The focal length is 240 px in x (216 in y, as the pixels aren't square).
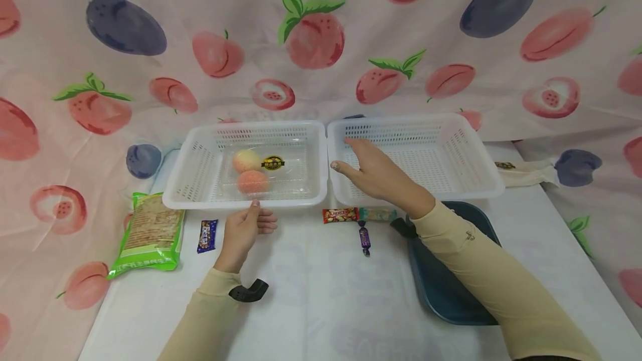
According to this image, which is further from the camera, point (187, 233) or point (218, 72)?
point (187, 233)

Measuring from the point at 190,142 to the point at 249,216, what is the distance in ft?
1.029

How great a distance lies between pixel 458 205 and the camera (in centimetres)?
48.4

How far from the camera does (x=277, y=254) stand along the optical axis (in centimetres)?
53.5

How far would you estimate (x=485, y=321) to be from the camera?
0.381m

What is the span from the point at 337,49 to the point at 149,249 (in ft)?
1.948

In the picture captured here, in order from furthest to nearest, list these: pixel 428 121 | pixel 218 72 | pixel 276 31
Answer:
1. pixel 428 121
2. pixel 218 72
3. pixel 276 31

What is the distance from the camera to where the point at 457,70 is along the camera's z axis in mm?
488

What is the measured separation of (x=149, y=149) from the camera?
2.092 ft

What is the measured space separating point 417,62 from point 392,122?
0.188m

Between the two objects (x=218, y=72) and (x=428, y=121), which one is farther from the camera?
(x=428, y=121)

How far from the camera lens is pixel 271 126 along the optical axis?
633mm

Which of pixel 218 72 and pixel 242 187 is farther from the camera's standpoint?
pixel 242 187

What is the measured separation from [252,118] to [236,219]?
31.1 cm

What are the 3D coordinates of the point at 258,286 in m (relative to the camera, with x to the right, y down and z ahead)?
(-0.105, 0.201, 0.415)

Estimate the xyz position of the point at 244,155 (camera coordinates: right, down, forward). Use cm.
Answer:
(-18.0, -7.0, 57.8)

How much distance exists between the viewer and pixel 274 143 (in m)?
0.660

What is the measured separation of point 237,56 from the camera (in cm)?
44.9

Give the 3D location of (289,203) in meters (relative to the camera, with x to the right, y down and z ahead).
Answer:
(-0.062, 0.050, 0.503)

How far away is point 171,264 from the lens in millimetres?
513

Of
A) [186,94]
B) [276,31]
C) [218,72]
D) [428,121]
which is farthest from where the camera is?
[428,121]

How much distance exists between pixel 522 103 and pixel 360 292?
23.00 inches

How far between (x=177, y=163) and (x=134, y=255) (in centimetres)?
23.7
